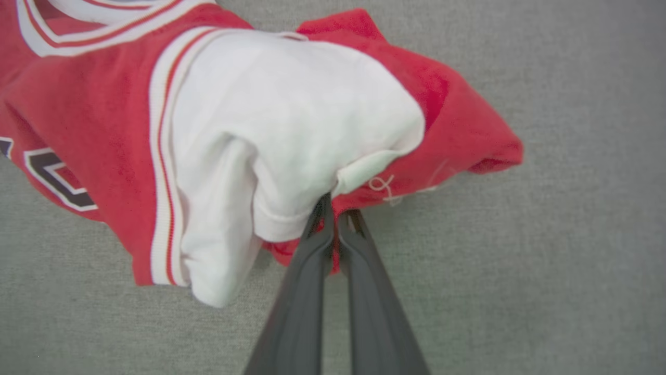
The picture puts the garment at column 291, row 130 at a depth of 88 millimetres.
The camera sees pixel column 168, row 322 at a depth of 134 millimetres.
In this image, the depth of pixel column 378, row 235 is roughly 131 millimetres.
